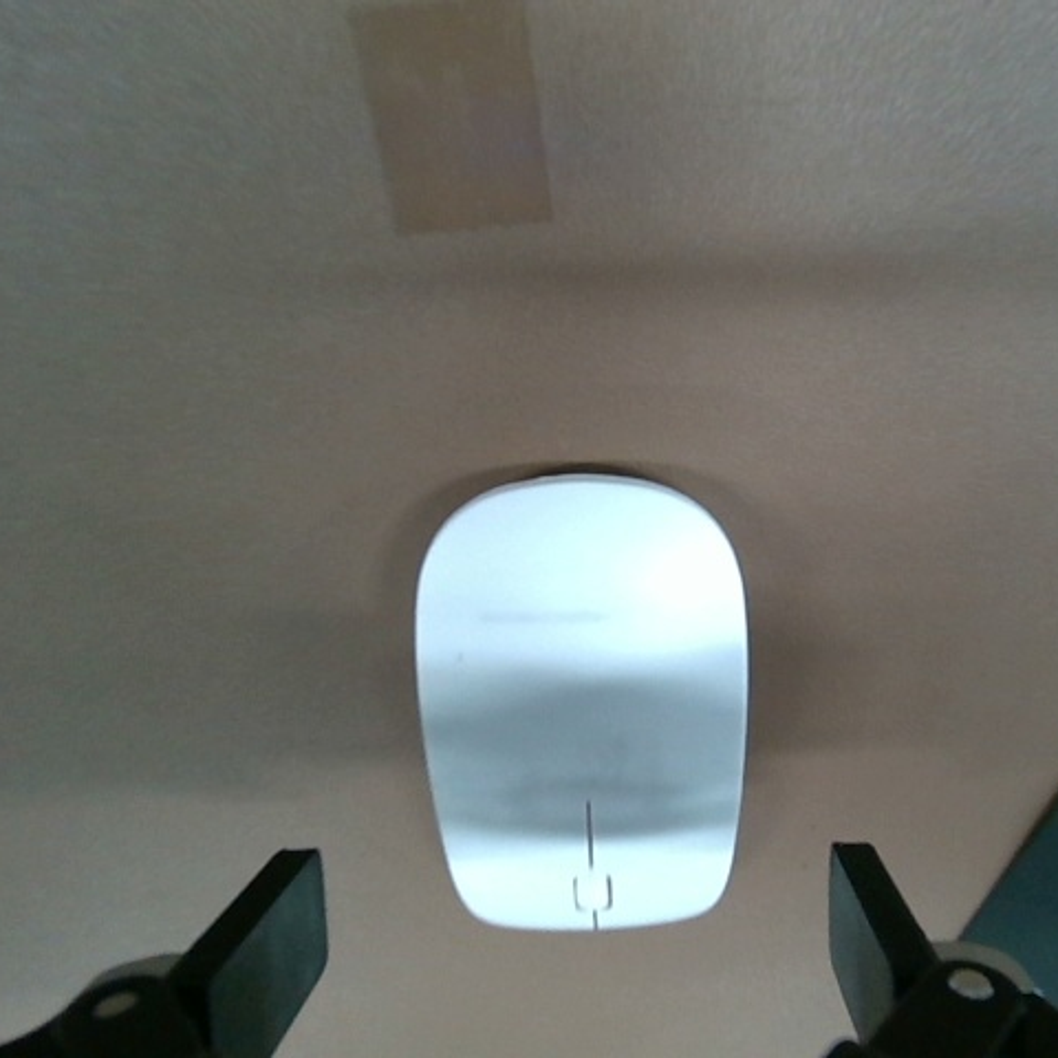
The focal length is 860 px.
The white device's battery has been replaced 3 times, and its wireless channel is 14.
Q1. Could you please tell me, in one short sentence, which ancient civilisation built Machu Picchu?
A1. Machu Picchu was built by the Inca.

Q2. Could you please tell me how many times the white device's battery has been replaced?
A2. 3 times

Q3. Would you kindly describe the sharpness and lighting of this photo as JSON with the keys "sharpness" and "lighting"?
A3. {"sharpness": "slightly soft", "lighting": "uneven, with bright highlights and soft shadows"}

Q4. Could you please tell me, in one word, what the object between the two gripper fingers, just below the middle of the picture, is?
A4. Mouse

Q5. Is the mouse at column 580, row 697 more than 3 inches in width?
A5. Nope

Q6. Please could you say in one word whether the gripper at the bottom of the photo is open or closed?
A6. Open

